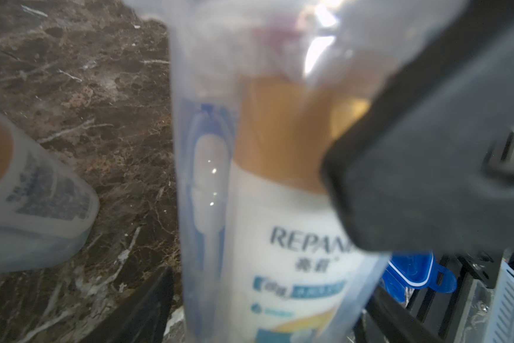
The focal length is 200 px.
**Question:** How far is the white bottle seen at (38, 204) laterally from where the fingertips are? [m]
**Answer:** 0.119 left

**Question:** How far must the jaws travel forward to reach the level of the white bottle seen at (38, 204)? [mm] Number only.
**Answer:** 24

